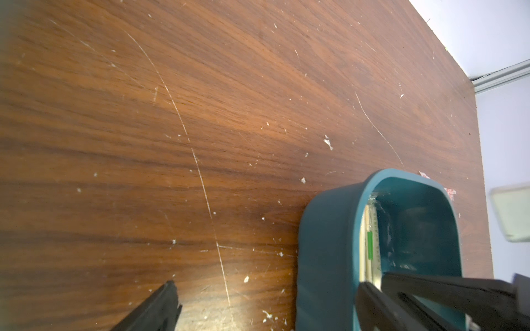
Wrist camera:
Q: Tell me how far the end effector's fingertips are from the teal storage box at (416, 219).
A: 19.8 centimetres.
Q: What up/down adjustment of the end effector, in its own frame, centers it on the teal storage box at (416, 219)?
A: Down 4.2 centimetres.
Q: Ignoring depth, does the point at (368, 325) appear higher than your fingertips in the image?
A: No.
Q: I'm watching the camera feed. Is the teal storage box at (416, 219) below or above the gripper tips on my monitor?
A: Above.
